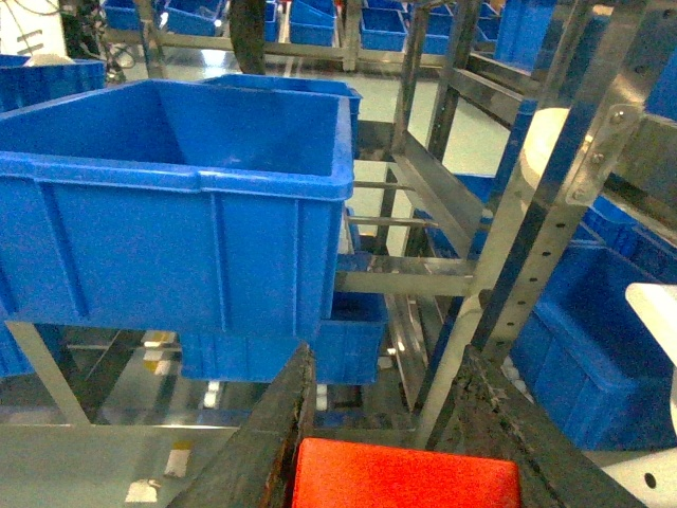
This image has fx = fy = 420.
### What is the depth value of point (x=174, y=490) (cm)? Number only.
94.8

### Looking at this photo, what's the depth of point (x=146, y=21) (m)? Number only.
1.011

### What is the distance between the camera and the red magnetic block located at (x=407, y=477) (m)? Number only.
0.067

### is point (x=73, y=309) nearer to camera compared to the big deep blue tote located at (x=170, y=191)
No

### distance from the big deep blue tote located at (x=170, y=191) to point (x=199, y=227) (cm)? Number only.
4.0

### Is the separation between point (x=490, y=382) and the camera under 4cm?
No

